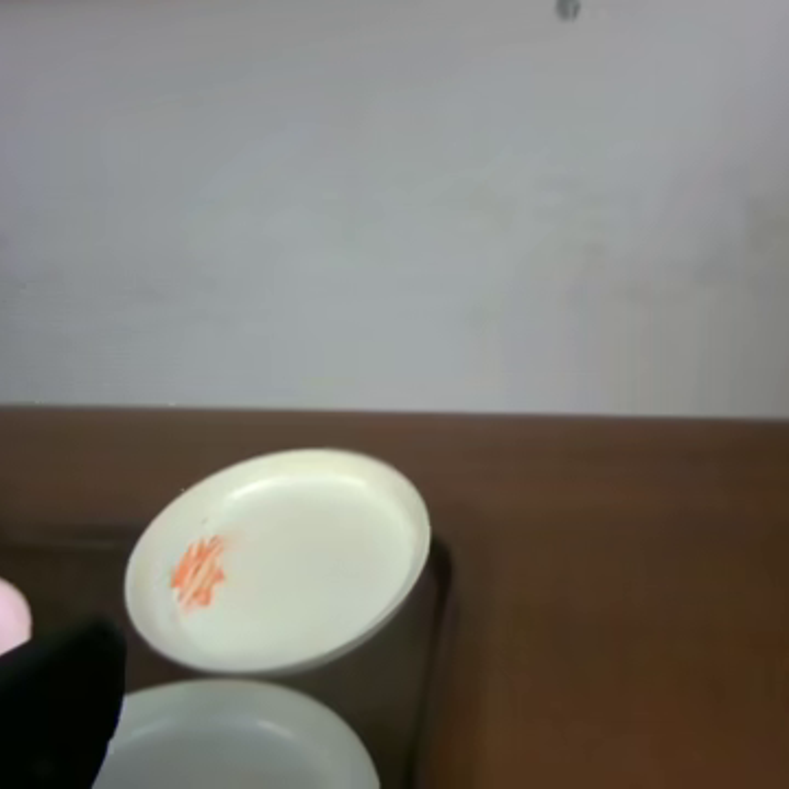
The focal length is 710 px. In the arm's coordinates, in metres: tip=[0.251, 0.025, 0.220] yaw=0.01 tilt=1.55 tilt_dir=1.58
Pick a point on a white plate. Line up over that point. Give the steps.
White plate: pixel (277, 559)
Spot straight below the gripper: below the picture
Offset right in the picture ≈ -0.134 m
Offset up in the picture ≈ 0.302 m
Picture right, in the arm's axes = (cos(yaw), sin(yaw)) = (cos(0.01), sin(0.01)) = (1.000, 0.010)
Picture up, in the arm's axes = (-sin(yaw), cos(yaw)) = (-0.010, 1.000)
Move = offset right · picture right + offset up · picture up = -0.134 · (1.000, 0.010) + 0.302 · (-0.010, 1.000) = (-0.137, 0.301) m
Goal = tip + move = (0.251, 0.025) + (-0.137, 0.301) = (0.114, 0.326) m
Length of the move = √((-0.137)² + 0.301²) = 0.331 m
Lined up before the move (within 0.02 m)? 0.331 ≥ 0.02, so no
